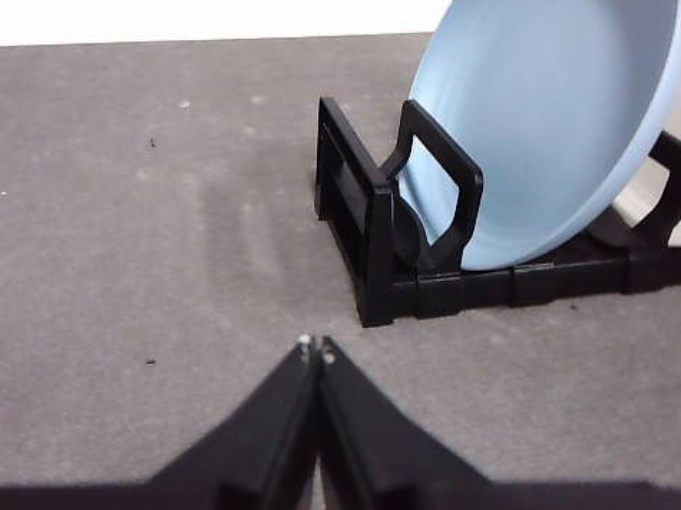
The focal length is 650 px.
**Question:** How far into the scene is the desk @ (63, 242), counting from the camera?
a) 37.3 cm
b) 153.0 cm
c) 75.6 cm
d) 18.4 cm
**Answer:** a

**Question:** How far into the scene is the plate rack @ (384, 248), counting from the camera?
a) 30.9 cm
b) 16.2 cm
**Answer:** a

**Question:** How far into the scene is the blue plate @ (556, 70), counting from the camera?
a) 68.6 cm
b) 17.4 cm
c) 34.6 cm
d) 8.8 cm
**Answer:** c

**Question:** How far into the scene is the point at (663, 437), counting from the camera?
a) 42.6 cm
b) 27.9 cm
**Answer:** b

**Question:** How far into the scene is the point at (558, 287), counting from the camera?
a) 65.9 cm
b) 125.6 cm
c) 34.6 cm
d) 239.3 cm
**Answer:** c

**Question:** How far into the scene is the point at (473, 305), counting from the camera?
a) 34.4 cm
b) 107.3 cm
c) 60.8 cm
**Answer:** a

